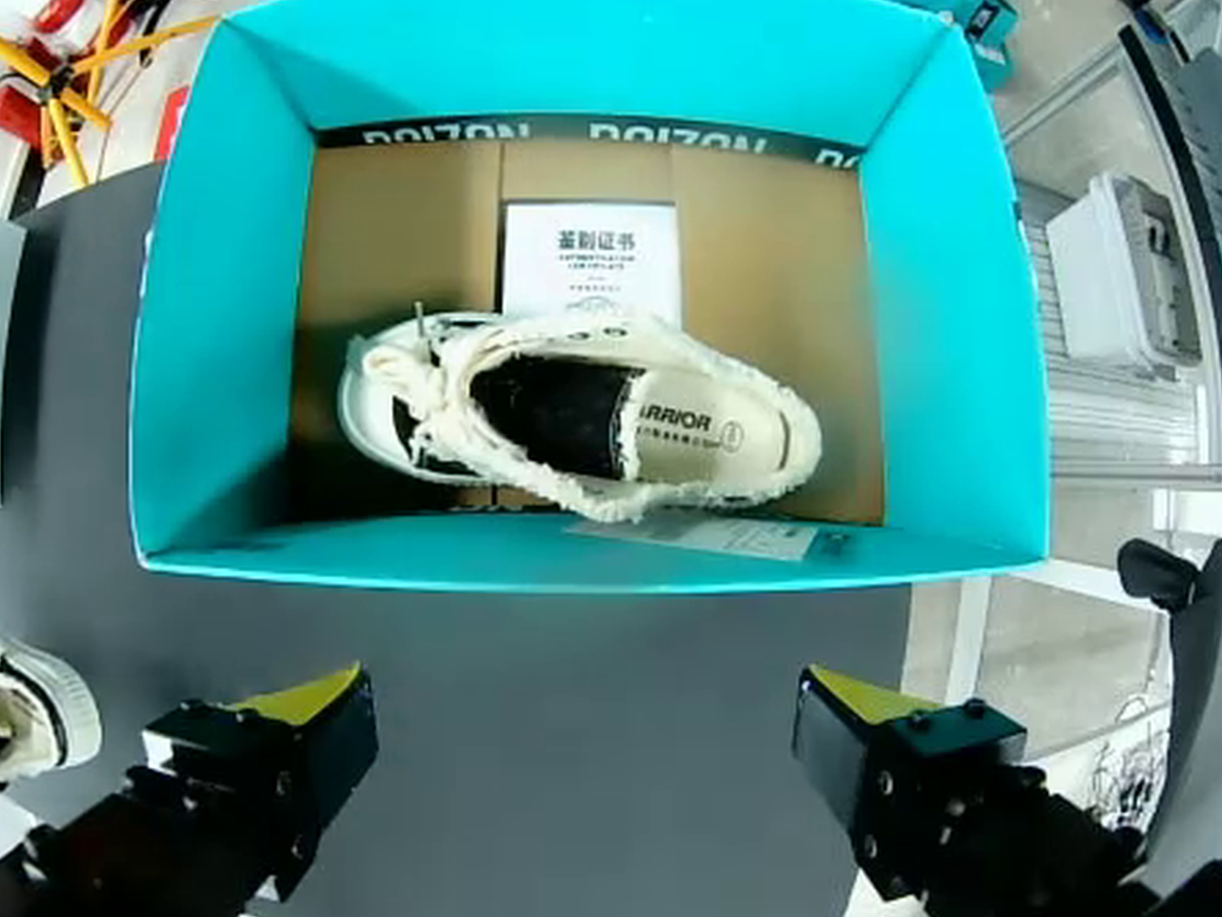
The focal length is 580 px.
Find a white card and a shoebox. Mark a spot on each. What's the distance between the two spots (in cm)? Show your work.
White card: pixel (567, 251), depth ≈ 34.5 cm
Shoebox: pixel (841, 193), depth ≈ 33.9 cm
Gap in the image plane ≈ 19.6 cm
Depth gap = 34.5 - 33.9 = 0.6 cm
Straight-line distance = sqrt(gap in the image plane^2 + depth gap^2) = sqrt(19.6^2 + 0.6^2) = 19.6 cm
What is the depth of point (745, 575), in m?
0.198
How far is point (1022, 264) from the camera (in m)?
0.198
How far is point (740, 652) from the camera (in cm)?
35.0
